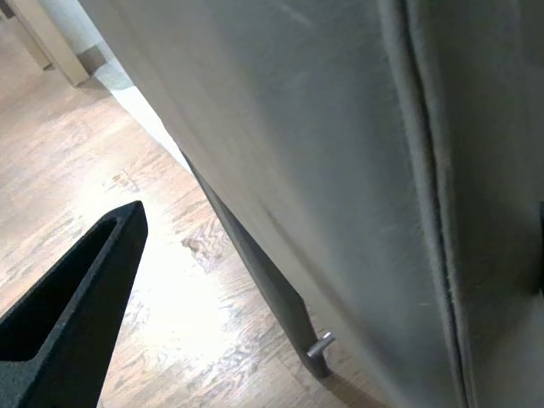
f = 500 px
### From the camera, how far is point (107,64)? Tell me briefly.
Somewhere near 1.85m.

### Along the viewing direction, how far away is point (187,220)? Tell me briefly.
About 1.14m.

### Could you estimate how far point (142,115) is from the camera? Tell me briefly.
Estimated at 1.51m.

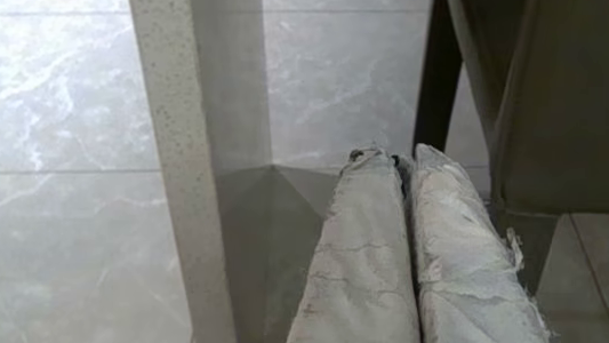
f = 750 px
### From the camera, how far is point (1,192)? Tell me briefly.
Somewhere near 1.29m.

### Along the viewing direction, how far away is point (527,200)? Tell me briefly.
About 0.45m.

### Could you estimate how far point (103,306) is from the camera? Tell me briefly.
Estimated at 1.08m.

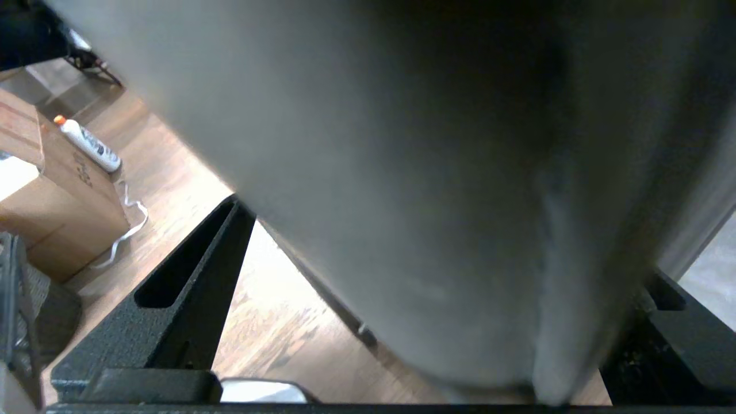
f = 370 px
### From the camera, how far is the bottle at (87,144)? Tell me briefly.
Somewhere near 1.60m.

### Along the viewing direction, how far away is the cardboard box at (34,190)? Tell me briefly.
About 1.10m.

### Could you estimate how far point (131,122) is from the camera? Tell me briefly.
Estimated at 1.99m.

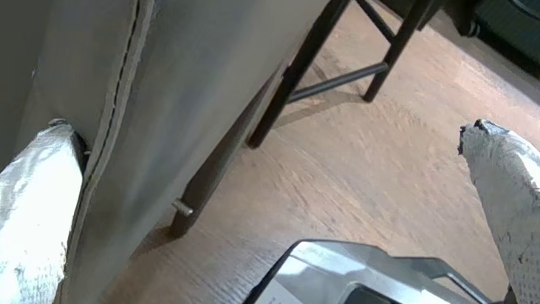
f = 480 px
### From the camera, how far is point (170,233)? Tell me briefly.
Somewhere near 0.89m.

### Along the viewing direction, how far away is point (322,146)? Tell me briefly.
About 1.22m.

### Could you estimate how far point (289,296) is from the camera? Tell me briefly.
Estimated at 0.63m.

